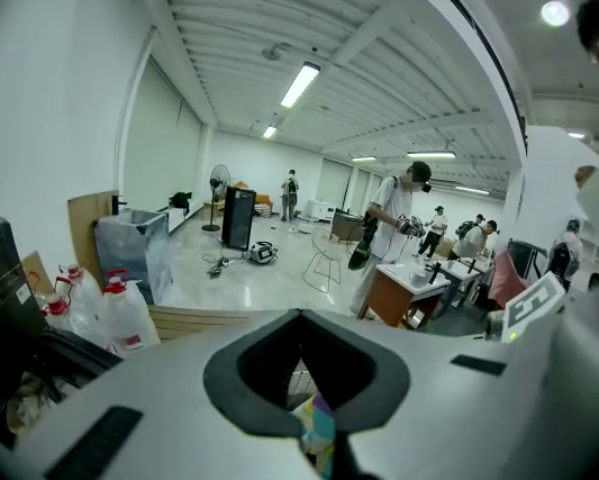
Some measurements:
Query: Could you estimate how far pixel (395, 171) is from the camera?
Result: 484 centimetres.
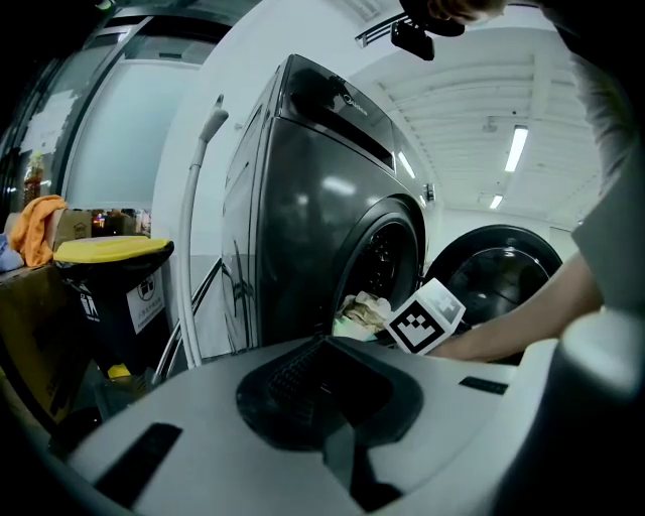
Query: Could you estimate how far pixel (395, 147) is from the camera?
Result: 23 centimetres.
